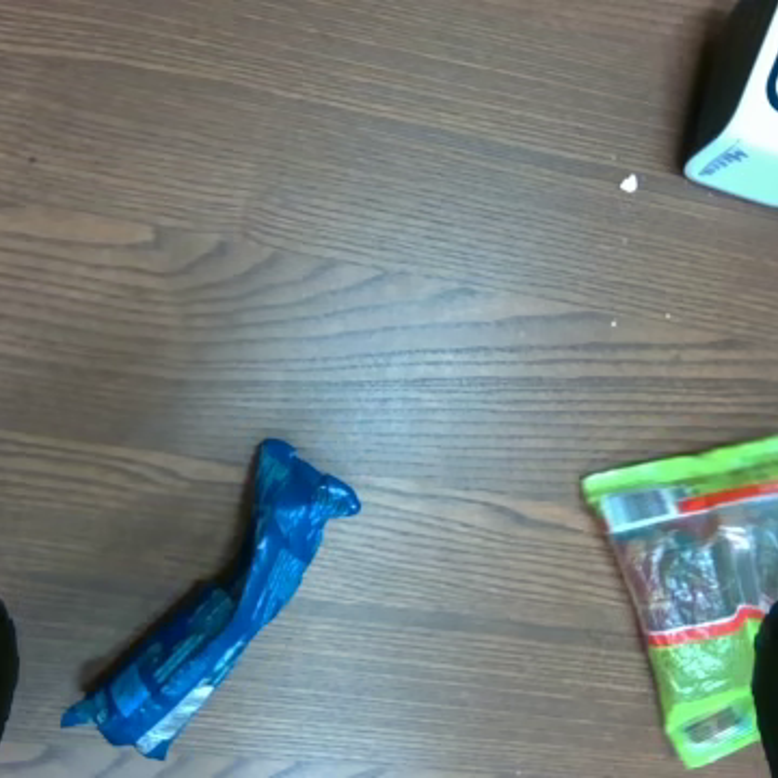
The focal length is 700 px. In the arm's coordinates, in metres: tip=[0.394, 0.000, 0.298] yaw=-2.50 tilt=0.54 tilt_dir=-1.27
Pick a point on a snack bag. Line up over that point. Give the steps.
Snack bag: pixel (705, 515)
Going straight down, the gripper lands at: (271, 480)
Offset right in the picture ≈ 0.269 m
Offset up in the picture ≈ -0.025 m
Picture right, in the arm's axes = (cos(yaw), sin(yaw)) = (cos(-2.50), sin(-2.50)) = (-0.801, -0.598)
Picture up, in the arm's axes = (-sin(yaw), cos(yaw)) = (0.598, -0.801)
Move = offset right * picture right + offset up * picture up = 0.269 * (-0.801, -0.598) + (-0.025) * (0.598, -0.801) = (-0.230, -0.141) m
Target = tip + move = (0.394, 0.000) + (-0.230, -0.141) = (0.164, -0.141) m
Distance to move = sqrt((-0.230)^2 + (-0.141)^2) = 0.270 m
Lined up already (within 0.02 m)? 0.270 >= 0.02, so no
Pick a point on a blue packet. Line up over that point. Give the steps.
Blue packet: pixel (148, 699)
Going straight down, the gripper lands at: (271, 480)
Offset right in the picture ≈ -0.059 m
Offset up in the picture ≈ -0.106 m
Picture right, in the arm's axes = (cos(yaw), sin(yaw)) = (cos(-2.50), sin(-2.50)) = (-0.801, -0.598)
Picture up, in the arm's axes = (-sin(yaw), cos(yaw)) = (0.598, -0.801)
Move = offset right * picture right + offset up * picture up = -0.059 * (-0.801, -0.598) + (-0.106) * (0.598, -0.801) = (-0.016, 0.120) m
Target = tip + move = (0.394, 0.000) + (-0.016, 0.120) = (0.378, 0.120) m
Distance to move = sqrt((-0.016)^2 + 0.120^2) = 0.121 m
Lined up already (within 0.02 m)? 0.121 >= 0.02, so no
